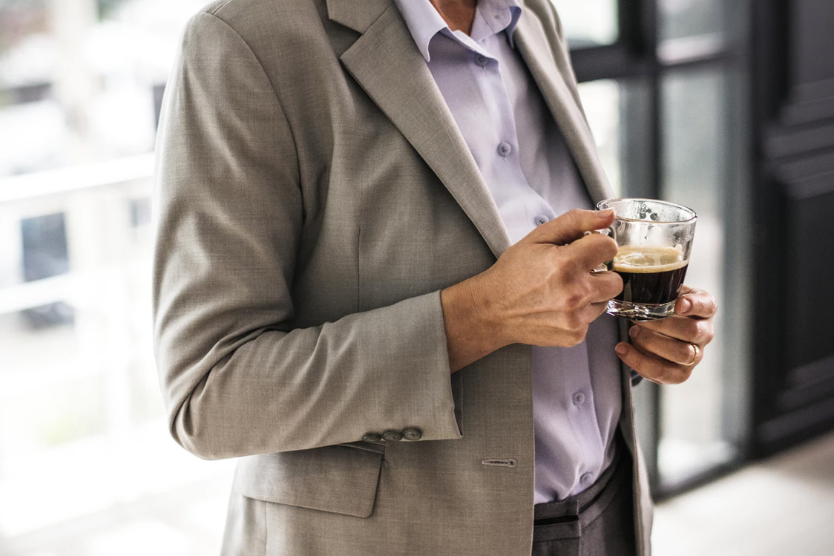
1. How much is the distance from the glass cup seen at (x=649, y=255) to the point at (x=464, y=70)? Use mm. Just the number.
217
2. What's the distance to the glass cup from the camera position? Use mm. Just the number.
969
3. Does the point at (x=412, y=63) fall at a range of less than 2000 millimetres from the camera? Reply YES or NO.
YES.
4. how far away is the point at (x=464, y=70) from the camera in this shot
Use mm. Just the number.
1049
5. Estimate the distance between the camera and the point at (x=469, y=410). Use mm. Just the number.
992
